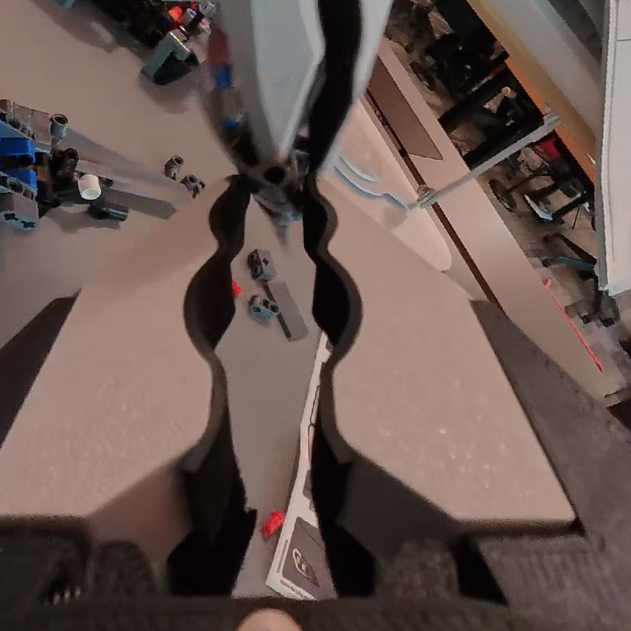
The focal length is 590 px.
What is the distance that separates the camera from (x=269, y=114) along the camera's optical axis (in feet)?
0.425

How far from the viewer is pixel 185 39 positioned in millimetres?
325

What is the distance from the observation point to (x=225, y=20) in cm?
12.5

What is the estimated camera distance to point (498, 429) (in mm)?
78

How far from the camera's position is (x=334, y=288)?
0.103 metres

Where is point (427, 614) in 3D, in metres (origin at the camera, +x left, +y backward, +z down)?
(-0.009, -0.057, 0.025)

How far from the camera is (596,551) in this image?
0.067 metres

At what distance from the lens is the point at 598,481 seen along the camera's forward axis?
0.073 m

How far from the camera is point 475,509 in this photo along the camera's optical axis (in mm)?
69

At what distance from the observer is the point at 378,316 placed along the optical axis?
0.092m
